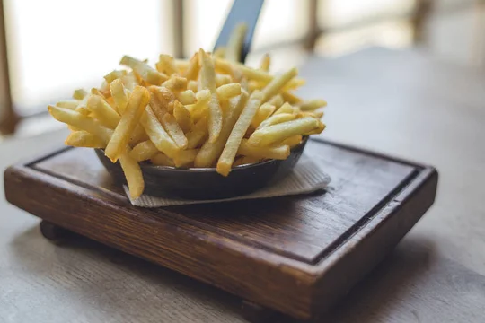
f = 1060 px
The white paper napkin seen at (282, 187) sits 84.3 cm from the camera.
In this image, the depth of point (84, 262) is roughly 85.6 cm.
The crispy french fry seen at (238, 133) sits 78.2 cm from the camera.
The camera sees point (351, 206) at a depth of 82.6 cm.
